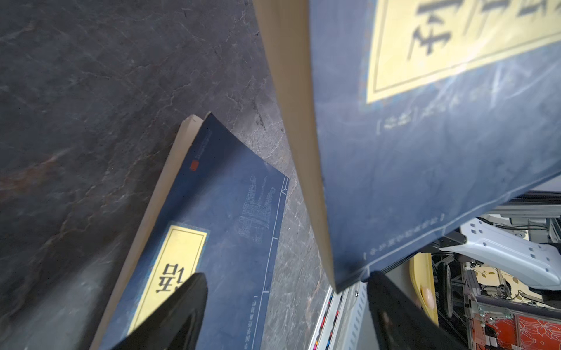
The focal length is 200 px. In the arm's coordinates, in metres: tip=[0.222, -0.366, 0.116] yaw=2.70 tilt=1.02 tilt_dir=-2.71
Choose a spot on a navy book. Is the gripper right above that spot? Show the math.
Navy book: at (217, 226)
Spot straight below the gripper: (201, 263)
Offset right in the picture ≈ 0.010 m
Offset up in the picture ≈ 0.025 m
Picture right, in the arm's axes = (cos(yaw), sin(yaw)) = (cos(2.70), sin(2.70)) = (-0.904, 0.427)
Picture up, in the arm's axes = (-sin(yaw), cos(yaw)) = (-0.427, -0.904)
Move = offset right * picture right + offset up * picture up = 0.010 * (-0.904, 0.427) + 0.025 * (-0.427, -0.904) = (-0.020, -0.018) m
Target = tip + move = (0.222, -0.366) + (-0.020, -0.018) = (0.202, -0.384) m
Length of the move = sqrt((-0.020)^2 + (-0.018)^2) = 0.027 m
Lined up (within 0.02 m)? 0.027 >= 0.02, so no
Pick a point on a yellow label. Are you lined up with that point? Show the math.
Yellow label: at (433, 39)
Spot straight below the gripper: (201, 263)
Offset right in the picture ≈ -0.019 m, ignoring height (the point only appears right of the landing spot because of the viewpoint)
Offset up in the picture ≈ 0.068 m
Picture right, in the arm's axes = (cos(yaw), sin(yaw)) = (cos(2.70), sin(2.70)) = (-0.904, 0.427)
Picture up, in the arm's axes = (-sin(yaw), cos(yaw)) = (-0.427, -0.904)
Move = offset right * picture right + offset up * picture up = -0.019 * (-0.904, 0.427) + 0.068 * (-0.427, -0.904) = (-0.012, -0.070) m
Target = tip + move = (0.222, -0.366) + (-0.012, -0.070) = (0.210, -0.436) m
Length of the move = sqrt((-0.012)^2 + (-0.070)^2) = 0.071 m
Lined up (within 0.02 m)? 0.071 >= 0.02, so no
